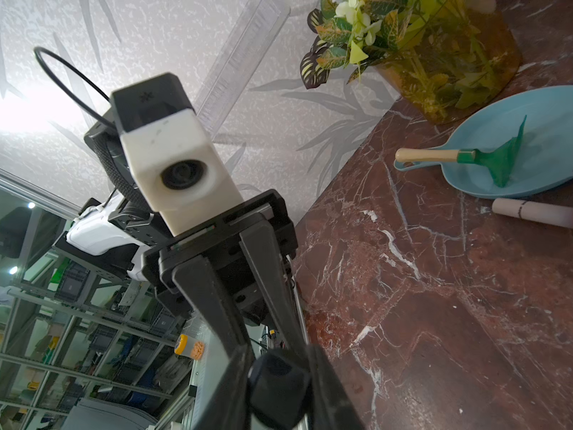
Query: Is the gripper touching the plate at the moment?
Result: No, it isn't
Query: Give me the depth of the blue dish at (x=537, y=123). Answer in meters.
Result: About 0.317 m.
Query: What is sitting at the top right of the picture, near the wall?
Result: It is a yellow, see-through vase with leaves and flowers in it.
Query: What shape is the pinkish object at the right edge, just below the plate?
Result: A cylinder, like a rod
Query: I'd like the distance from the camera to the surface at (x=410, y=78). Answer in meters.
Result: About 0.435 m.
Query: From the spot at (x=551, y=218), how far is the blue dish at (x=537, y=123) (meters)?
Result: About 0.139 m.
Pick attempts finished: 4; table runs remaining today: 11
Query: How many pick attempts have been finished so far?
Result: So far, 4 pick attempts have been finished.
